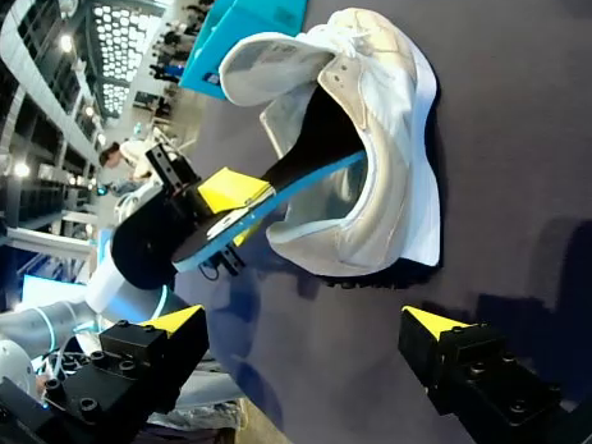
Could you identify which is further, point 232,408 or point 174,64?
point 174,64

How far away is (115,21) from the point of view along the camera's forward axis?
14.166 ft

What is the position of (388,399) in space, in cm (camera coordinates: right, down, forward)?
(8.2, 16.4, 19.7)

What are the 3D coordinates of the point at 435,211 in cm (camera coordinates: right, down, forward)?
(10.7, -0.7, 18.8)

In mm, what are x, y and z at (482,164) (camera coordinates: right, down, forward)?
(141, -43, 165)

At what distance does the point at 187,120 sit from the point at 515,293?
17.613ft

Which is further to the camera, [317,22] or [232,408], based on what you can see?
[232,408]

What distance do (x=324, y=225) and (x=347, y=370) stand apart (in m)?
0.179

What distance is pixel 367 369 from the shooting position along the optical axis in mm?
223

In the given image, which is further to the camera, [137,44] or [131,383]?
[137,44]

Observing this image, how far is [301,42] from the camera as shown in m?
0.137

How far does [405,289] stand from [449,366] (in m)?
0.153

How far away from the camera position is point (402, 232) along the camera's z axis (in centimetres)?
17.6

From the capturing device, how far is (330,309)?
276mm

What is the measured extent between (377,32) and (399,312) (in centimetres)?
23.9

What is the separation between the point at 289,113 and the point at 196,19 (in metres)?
7.583

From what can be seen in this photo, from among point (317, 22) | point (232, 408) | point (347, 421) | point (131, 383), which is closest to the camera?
point (131, 383)

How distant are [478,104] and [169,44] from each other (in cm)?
748.5

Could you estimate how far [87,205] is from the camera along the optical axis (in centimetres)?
577.6

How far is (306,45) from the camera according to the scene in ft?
0.457

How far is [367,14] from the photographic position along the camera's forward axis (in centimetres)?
18.3

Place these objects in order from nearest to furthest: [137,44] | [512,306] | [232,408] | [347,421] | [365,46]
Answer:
1. [512,306]
2. [365,46]
3. [347,421]
4. [232,408]
5. [137,44]

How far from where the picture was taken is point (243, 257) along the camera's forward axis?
45.2cm
